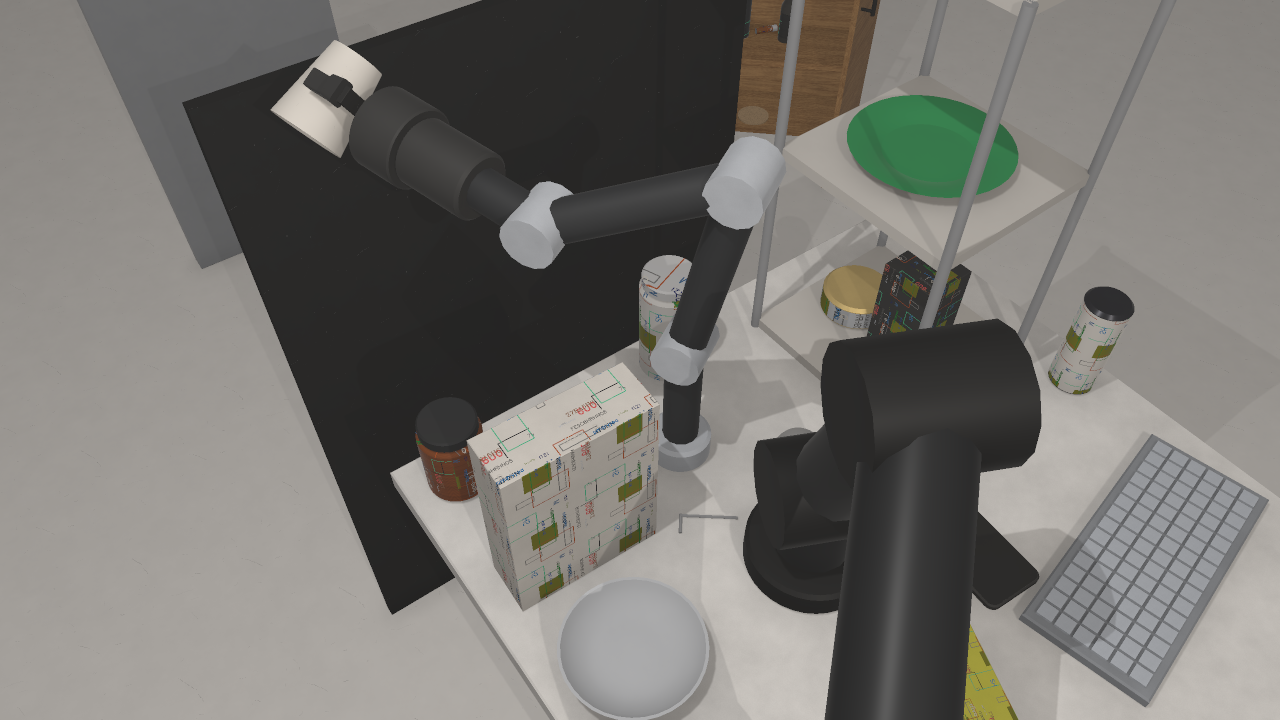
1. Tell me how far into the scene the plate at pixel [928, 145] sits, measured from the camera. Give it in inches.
40.3
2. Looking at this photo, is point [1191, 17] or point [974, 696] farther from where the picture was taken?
point [1191, 17]
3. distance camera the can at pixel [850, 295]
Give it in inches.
47.2
